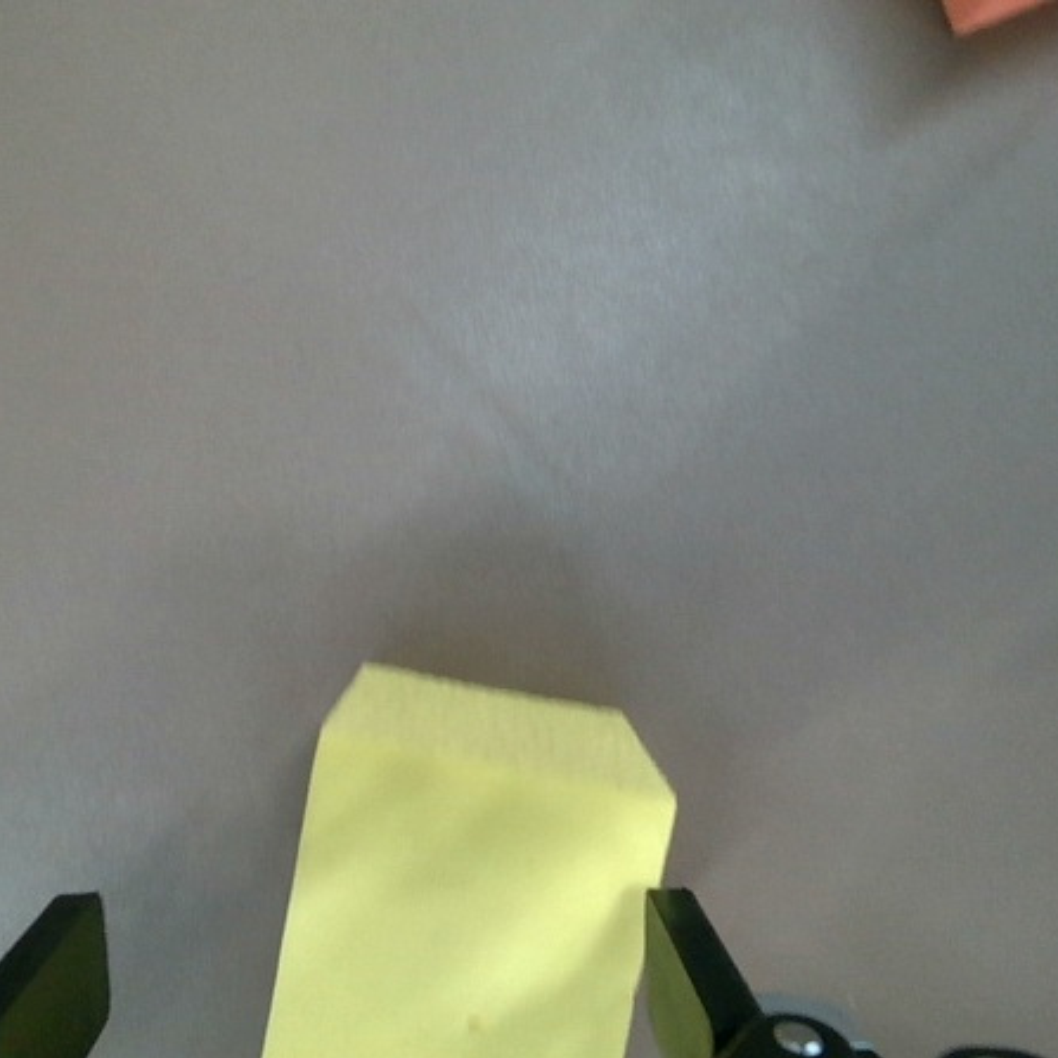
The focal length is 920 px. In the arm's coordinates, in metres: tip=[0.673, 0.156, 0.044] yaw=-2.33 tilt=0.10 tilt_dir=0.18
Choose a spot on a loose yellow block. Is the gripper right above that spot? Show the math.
Loose yellow block: pixel (465, 926)
Spot straight below the gripper: (376, 905)
Error right in the picture ≈ 0.016 m
Error up in the picture ≈ 0.000 m
Picture right, in the arm's axes = (cos(yaw), sin(yaw)) = (cos(-2.33), sin(-2.33)) = (-0.688, -0.725)
Picture up, in the arm's axes = (-sin(yaw), cos(yaw)) = (0.725, -0.688)
Move = error right · picture right + error up · picture up = 0.016 · (-0.688, -0.725) + 0.000 · (0.725, -0.688) = (-0.011, -0.012) m
Goal = tip + move = (0.673, 0.156) + (-0.011, -0.012) = (0.662, 0.144) m
Length of the move = √((-0.011)² + (-0.012)²) = 0.016 m
Lined up (within 0.02 m)? 0.016 < 0.02, so yes
